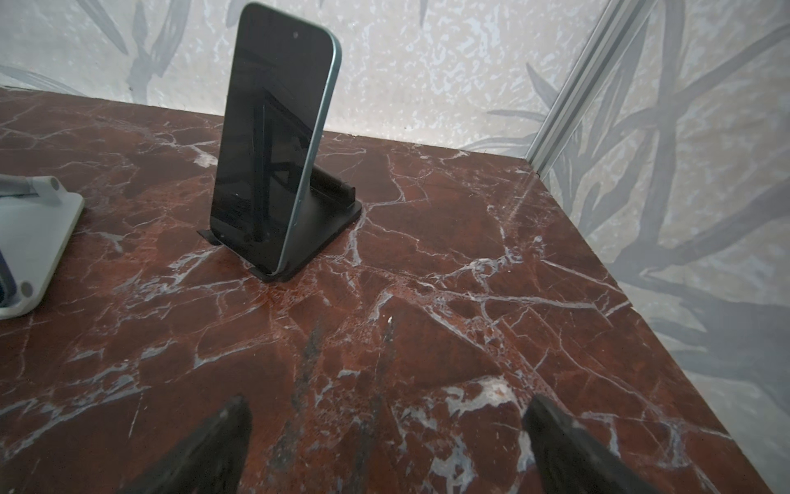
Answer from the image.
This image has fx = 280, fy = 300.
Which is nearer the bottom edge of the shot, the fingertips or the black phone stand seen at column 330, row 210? the fingertips
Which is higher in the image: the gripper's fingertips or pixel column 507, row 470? the gripper's fingertips
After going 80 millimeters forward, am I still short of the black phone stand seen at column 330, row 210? yes
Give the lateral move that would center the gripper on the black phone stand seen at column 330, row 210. left: 5 centimeters
